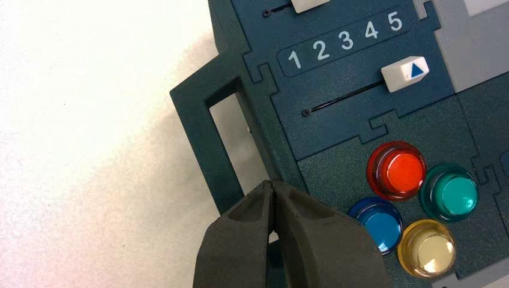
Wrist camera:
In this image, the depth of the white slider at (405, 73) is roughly 12.6 centimeters.
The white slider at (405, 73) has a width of 1.3 centimeters.
